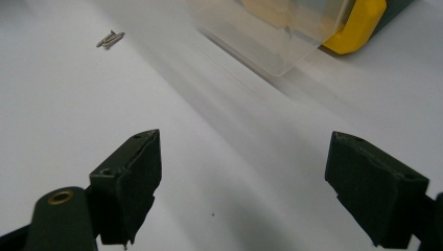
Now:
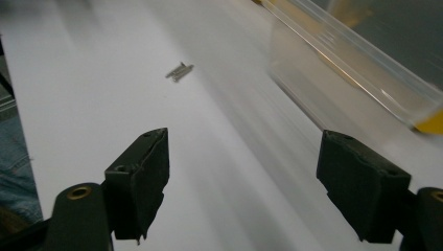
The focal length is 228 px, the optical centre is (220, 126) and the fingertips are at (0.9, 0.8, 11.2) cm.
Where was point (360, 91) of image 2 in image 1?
[284, 30]
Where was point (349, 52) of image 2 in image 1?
out of view
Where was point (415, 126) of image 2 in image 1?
[328, 46]
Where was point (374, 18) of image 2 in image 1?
out of view
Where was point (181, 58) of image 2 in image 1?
[112, 28]
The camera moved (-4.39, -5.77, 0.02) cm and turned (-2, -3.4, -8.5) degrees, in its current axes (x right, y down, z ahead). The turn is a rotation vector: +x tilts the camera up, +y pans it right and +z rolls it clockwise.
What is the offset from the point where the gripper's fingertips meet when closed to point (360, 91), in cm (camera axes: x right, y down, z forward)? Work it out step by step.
Match in image 1: (284, 30)
Lens distortion: small
Without the rotation = (284, 30) rotated by (2, 3.4, 8.5) degrees = (315, 30)
Shift in y = 30 - 91 = -61 px
Pixels from centre = 30 - 126 = -96 px
Depth = (focal length × move down - pixels from centre × move ahead) / shift = (228 × (-5.77) - (-96) × 0.02) / (-61) = (-1315.56 - (-1.92)) / (-61) = -1313.64 / (-61) = 21.5 cm
Right of the camera ≈ 13.4 cm
Down from the camera ≈ -3.3 cm
Offset = (right, down, depth) - fingertips = (13.4, -3.3, 21.5) - (0.9, 0.8, 11.2) = (12.5, -4.1, 10.3) cm
If I closed now, would that point be between the fingertips? no
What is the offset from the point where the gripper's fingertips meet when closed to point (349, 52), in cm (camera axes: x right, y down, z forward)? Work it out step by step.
Match in image 1: out of view, so can't triangulate
Depth by eye ≈ 22.0 cm
Right of the camera ≈ 12.6 cm
Down from the camera ≈ -7.2 cm
Offset = (right, down, depth) - fingertips = (12.6, -7.2, 22.0) - (0.9, 0.8, 11.2) = (11.7, -8.0, 10.8) cm
If I closed now, would that point be between the fingertips? no
